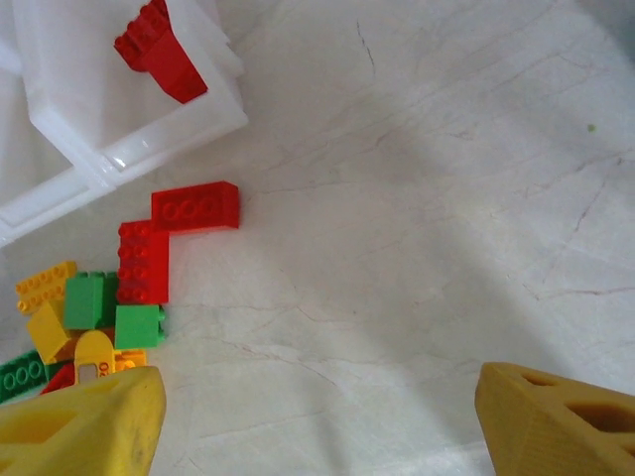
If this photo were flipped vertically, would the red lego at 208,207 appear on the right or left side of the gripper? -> left
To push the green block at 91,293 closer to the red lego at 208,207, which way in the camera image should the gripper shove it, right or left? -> right
